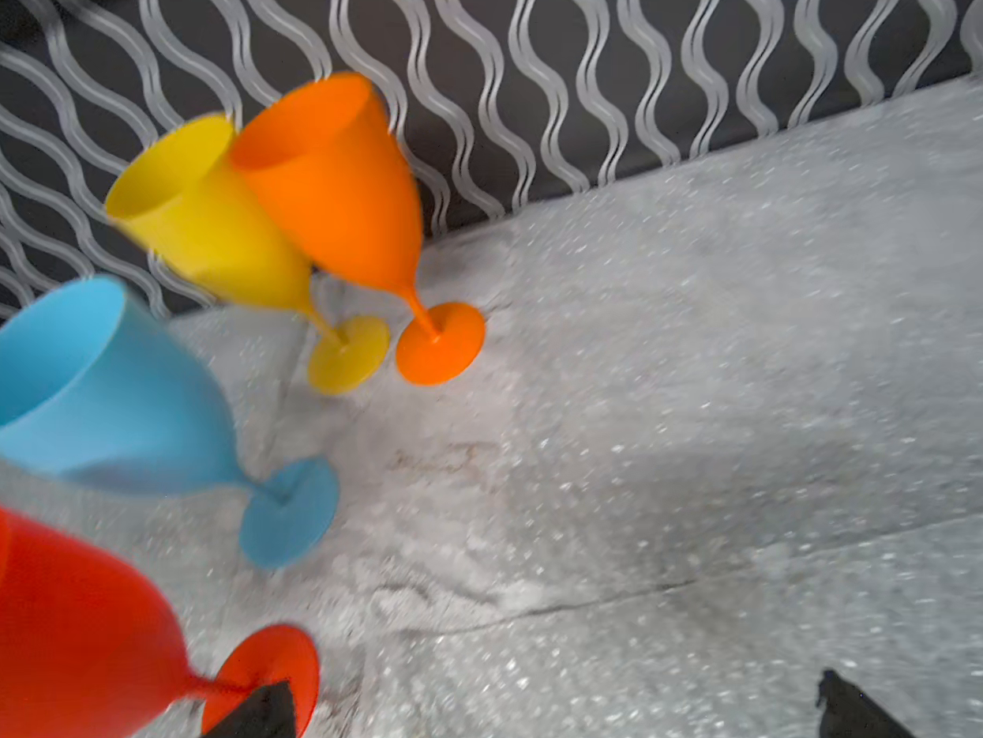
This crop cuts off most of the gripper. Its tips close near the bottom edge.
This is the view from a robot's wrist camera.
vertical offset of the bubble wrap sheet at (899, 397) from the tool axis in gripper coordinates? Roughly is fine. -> Down by 3 cm.
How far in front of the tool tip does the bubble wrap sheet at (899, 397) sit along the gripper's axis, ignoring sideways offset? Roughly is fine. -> 20 cm.
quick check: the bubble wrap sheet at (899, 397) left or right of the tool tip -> Right.
